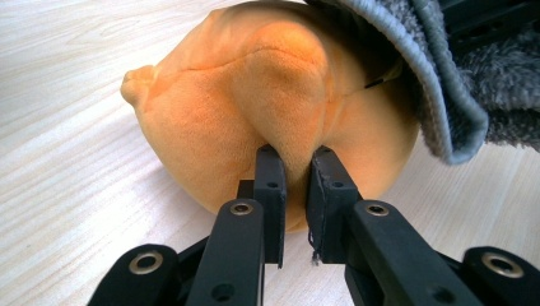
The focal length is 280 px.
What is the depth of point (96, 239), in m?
0.145
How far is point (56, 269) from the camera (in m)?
0.134
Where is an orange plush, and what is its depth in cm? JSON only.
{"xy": [261, 79], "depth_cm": 8.8}
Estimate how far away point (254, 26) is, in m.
0.096
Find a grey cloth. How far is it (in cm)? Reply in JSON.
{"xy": [476, 91], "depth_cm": 11.3}
